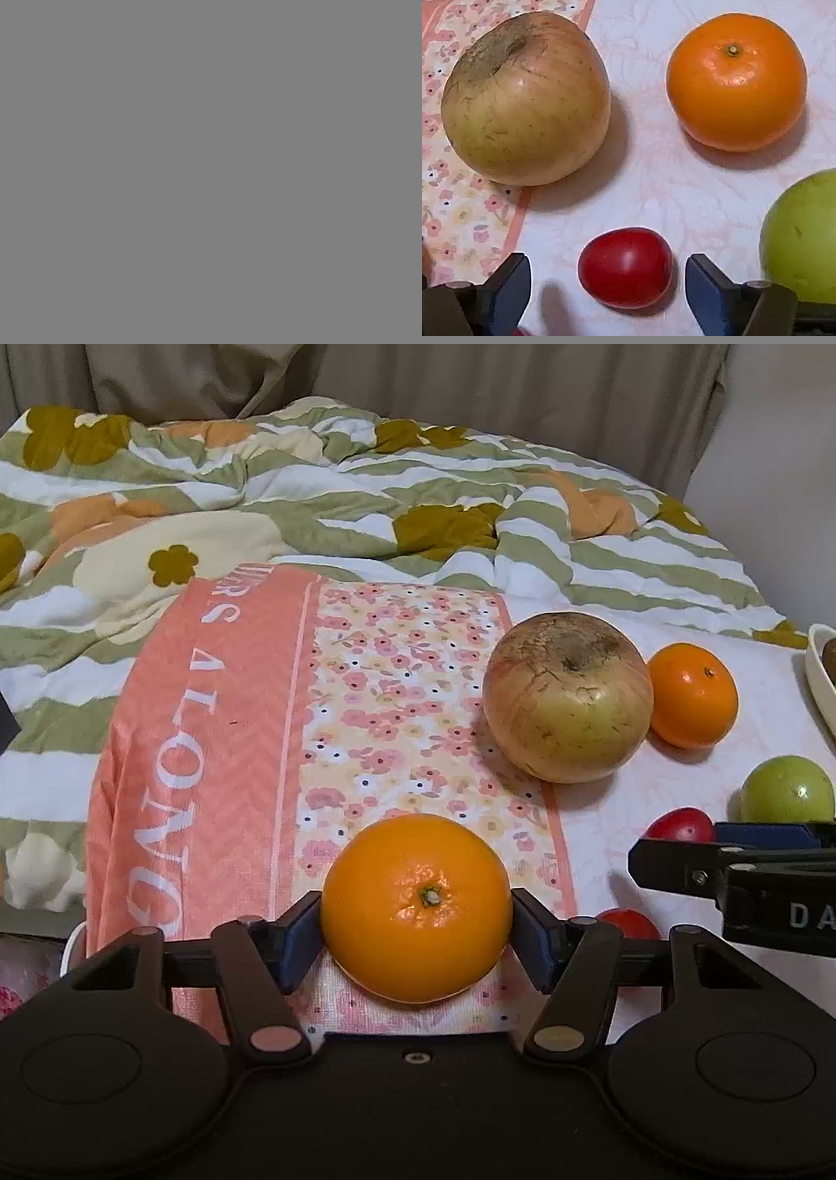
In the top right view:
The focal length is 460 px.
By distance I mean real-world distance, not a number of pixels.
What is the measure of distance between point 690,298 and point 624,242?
3.8 cm

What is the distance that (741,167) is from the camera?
192mm

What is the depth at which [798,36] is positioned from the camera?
0.219 m

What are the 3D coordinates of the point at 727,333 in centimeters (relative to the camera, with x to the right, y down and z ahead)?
(2.3, 3.8, 10.1)

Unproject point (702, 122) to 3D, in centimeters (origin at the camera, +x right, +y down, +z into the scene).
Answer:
(2.8, -1.7, 17.7)

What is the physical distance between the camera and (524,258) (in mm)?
131

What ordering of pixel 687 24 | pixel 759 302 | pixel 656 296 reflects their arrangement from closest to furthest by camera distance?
pixel 759 302 < pixel 656 296 < pixel 687 24

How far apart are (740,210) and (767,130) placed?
0.111ft

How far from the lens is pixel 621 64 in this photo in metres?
0.232

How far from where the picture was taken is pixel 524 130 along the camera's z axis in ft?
0.529

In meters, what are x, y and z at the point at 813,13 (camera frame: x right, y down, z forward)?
(0.100, -0.082, 0.225)

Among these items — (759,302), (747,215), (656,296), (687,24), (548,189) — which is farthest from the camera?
(687,24)

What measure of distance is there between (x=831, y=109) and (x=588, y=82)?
111 millimetres

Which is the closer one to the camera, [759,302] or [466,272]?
[759,302]

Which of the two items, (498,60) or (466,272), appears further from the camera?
(466,272)

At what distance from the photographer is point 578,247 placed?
18.8cm

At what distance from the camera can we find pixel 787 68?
167 mm

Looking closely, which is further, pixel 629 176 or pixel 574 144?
pixel 629 176

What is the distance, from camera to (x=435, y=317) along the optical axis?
8.1 cm

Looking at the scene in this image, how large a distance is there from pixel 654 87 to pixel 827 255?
124mm

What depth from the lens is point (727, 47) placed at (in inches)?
6.68

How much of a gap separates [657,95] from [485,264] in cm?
11.1

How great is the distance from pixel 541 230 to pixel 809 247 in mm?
112
